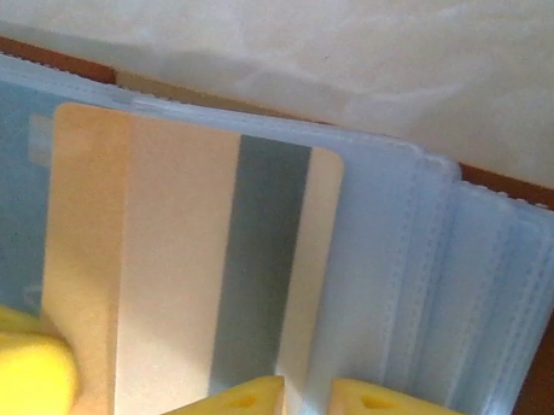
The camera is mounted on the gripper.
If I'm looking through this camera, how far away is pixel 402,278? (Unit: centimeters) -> Pixel 402,278 sits about 7.7 cm away.
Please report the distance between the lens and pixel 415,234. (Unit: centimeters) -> It's 7.5 cm away.
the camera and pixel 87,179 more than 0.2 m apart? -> No.
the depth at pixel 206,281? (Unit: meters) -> Somewhere near 0.089 m.
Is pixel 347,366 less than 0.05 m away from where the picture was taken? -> No.
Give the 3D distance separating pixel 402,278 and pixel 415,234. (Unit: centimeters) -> It comes to 0.8 cm.
